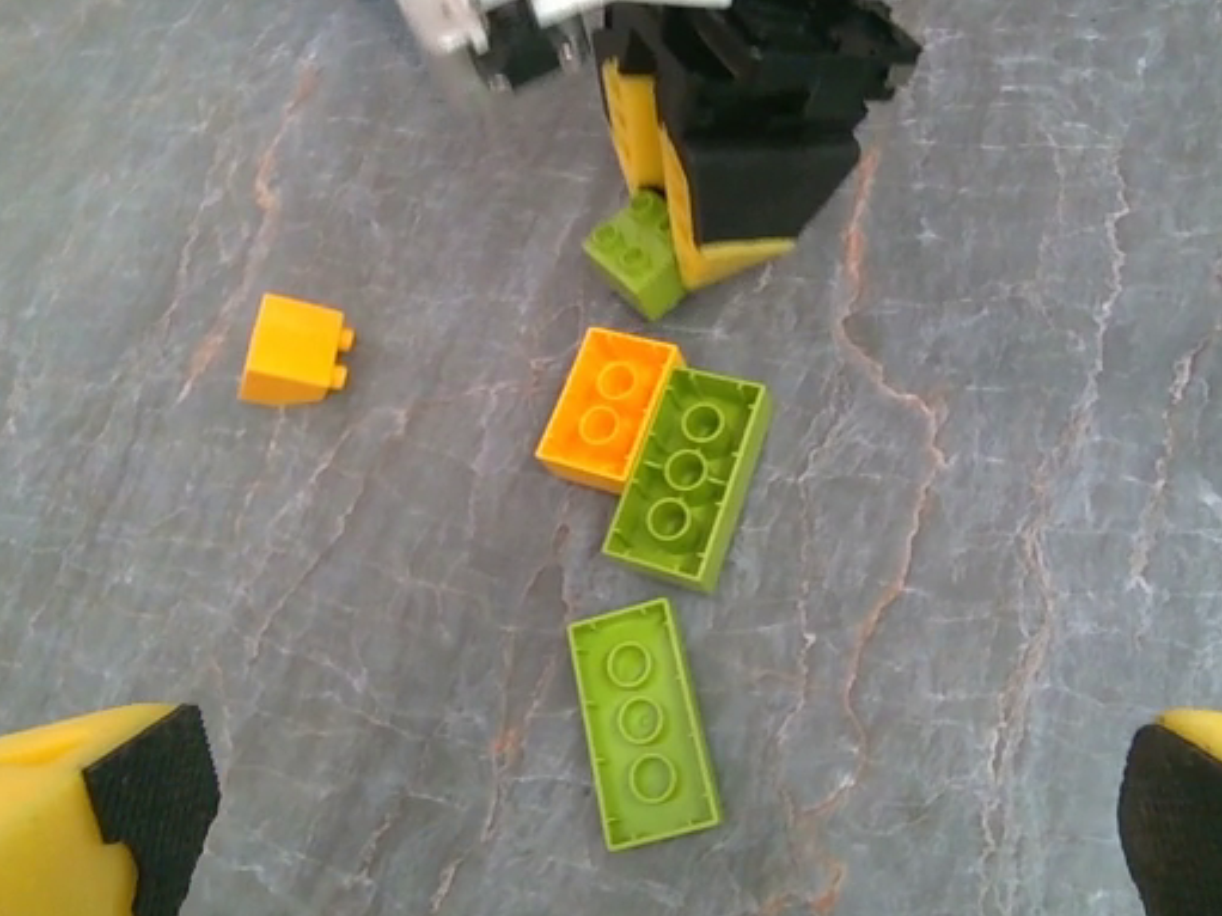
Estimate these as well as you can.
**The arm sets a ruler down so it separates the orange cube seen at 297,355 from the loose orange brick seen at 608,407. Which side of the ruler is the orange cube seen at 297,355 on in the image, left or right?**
left

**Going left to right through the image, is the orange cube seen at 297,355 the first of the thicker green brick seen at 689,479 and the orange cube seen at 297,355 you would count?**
yes

